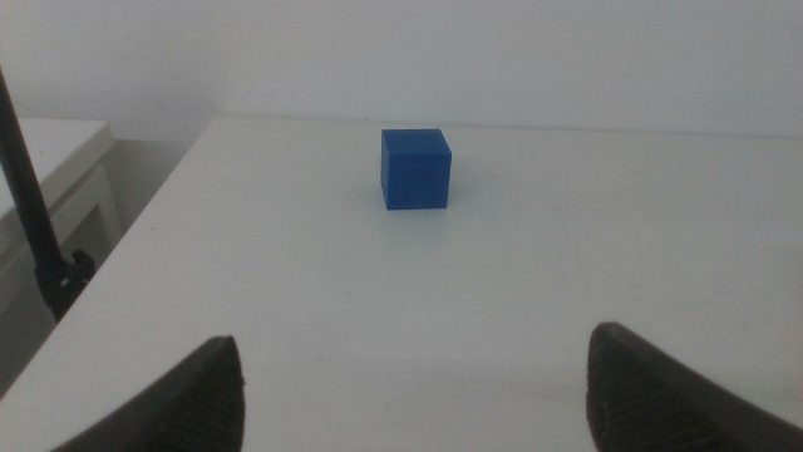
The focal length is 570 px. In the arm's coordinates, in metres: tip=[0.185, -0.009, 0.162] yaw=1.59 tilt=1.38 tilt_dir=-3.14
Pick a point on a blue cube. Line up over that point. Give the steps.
Blue cube: at (415, 171)
Going straight down, the gripper lands: below the picture
Error right in the picture ≈ 0.015 m
Error up in the picture ≈ 0.322 m
Picture right, in the arm's axes = (cos(yaw), sin(yaw)) = (cos(1.59), sin(1.59)) = (-0.019, 1.000)
Picture up, in the arm's axes = (-sin(yaw), cos(yaw)) = (-1.000, -0.019)
Move = error right × picture right + error up × picture up = 0.015 × (-0.019, 1.000) + 0.322 × (-1.000, -0.019) = (-0.322, 0.009) m
New position = tip + move = (0.185, -0.009) + (-0.322, 0.009) = (-0.137, 0.000) m
Distance to move = √((-0.322)² + 0.009²) = 0.322 m
Lined up to begin with (within 0.02 m)? 0.322 ≥ 0.02, so no
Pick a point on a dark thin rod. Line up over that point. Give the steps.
Dark thin rod: at (30, 200)
Going straight down, the gripper lands: below the picture
Error right in the picture ≈ -0.277 m
Error up in the picture ≈ 0.294 m
Picture right, in the arm's axes = (cos(yaw), sin(yaw)) = (cos(1.59), sin(1.59)) = (-0.019, 1.000)
Picture up, in the arm's axes = (-sin(yaw), cos(yaw)) = (-1.000, -0.019)
Move = error right × picture right + error up × picture up = -0.277 × (-0.019, 1.000) + 0.294 × (-1.000, -0.019) = (-0.289, -0.283) m
New position = tip + move = (0.185, -0.009) + (-0.289, -0.283) = (-0.104, -0.292) m
Distance to move = √((-0.289)² + (-0.283)²) = 0.404 m
Lined up to begin with (within 0.02 m)? 0.404 ≥ 0.02, so no
